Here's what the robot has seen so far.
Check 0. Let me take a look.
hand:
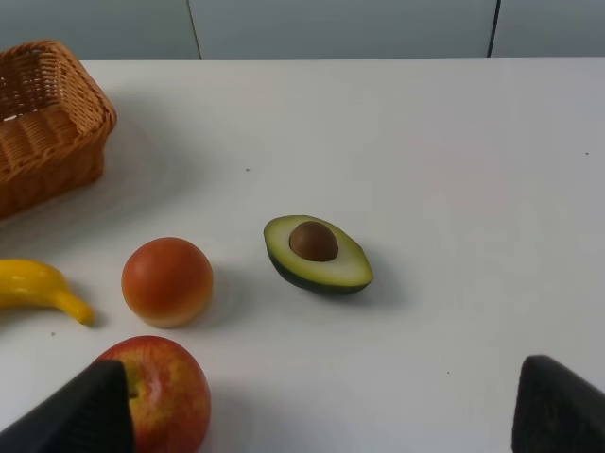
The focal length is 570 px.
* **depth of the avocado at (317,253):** 42.4 cm
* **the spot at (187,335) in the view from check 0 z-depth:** 43.8 cm
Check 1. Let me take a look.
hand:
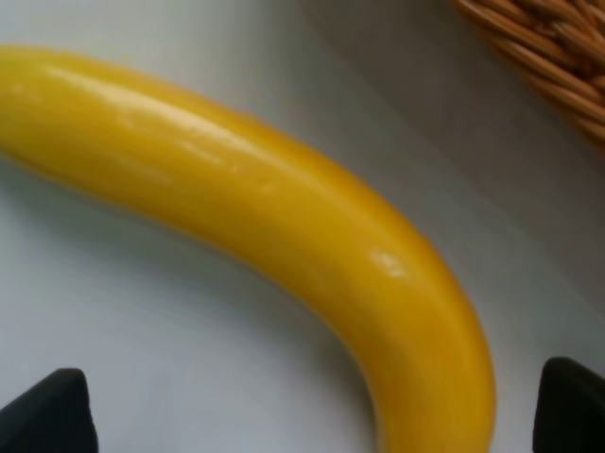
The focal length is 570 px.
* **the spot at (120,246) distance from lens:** 19.4 cm
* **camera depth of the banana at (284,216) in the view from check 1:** 16.1 cm
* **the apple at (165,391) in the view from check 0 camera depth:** 32.3 cm
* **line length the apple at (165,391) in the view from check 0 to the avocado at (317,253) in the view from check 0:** 15.2 cm
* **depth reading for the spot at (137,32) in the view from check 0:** 81.7 cm
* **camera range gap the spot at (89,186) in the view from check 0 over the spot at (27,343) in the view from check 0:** 10.9 cm
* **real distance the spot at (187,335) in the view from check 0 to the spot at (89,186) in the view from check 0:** 20.2 cm
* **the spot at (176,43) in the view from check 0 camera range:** 82.0 cm
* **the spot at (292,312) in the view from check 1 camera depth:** 20.3 cm
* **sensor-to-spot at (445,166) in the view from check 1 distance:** 20.3 cm
